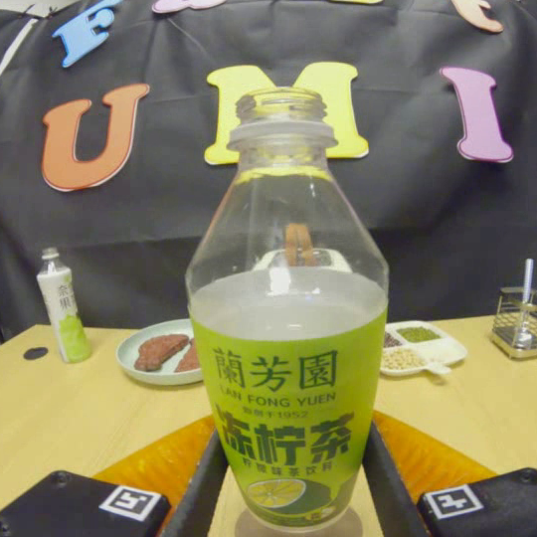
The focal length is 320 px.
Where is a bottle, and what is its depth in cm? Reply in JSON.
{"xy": [286, 268], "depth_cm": 8.0}
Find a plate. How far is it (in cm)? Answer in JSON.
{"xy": [163, 378], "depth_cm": 37.5}
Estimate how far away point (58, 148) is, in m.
0.53
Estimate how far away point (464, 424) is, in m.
0.28
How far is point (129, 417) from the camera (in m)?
0.31
